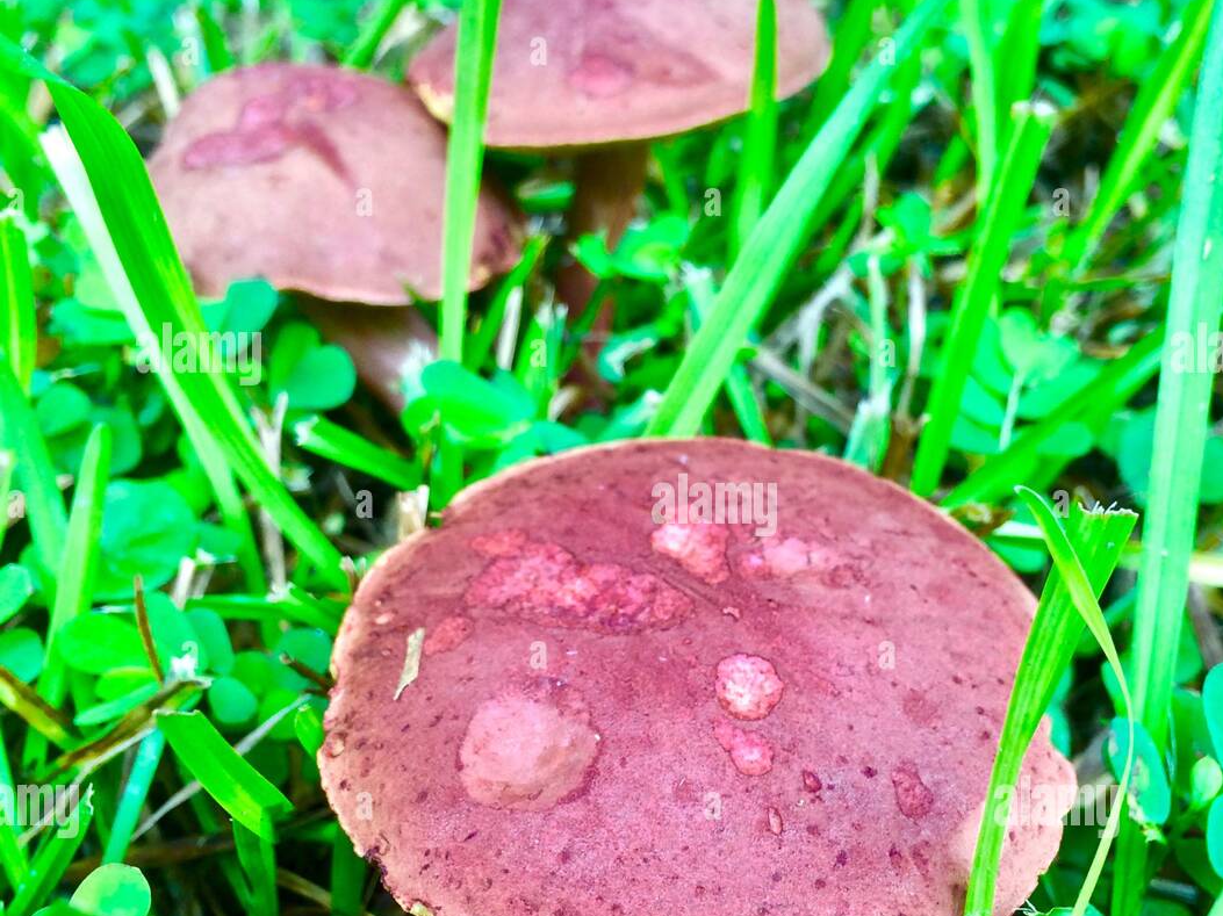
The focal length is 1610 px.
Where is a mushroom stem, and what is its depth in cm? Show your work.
Pixel: (601, 213)
Opposite edges: (573, 315), (620, 145)
Size in the image = sqrt((620 - 573)^2 + (315 - 145)^2) = 176 px
Real size ≈ 2.9 cm
Distance = focal length * real size / size in the image = 1610 * 2.9 / 176 = 26.5 cm
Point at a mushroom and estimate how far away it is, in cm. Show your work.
Pixel: (686, 729)
Opposite edges: (331, 704), (1067, 769)
Size in the image = sqrt((1067 - 331)^2 + (769 - 704)^2) = 739 px
Real size ≈ 7.1 cm
Distance = focal length * real size / size in the image = 1610 * 7.1 / 739 = 15.5 cm
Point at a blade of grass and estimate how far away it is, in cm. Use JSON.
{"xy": [1186, 395], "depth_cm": 16.8}
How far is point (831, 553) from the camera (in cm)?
17.1
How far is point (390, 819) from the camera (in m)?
0.15
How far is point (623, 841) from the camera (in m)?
0.15
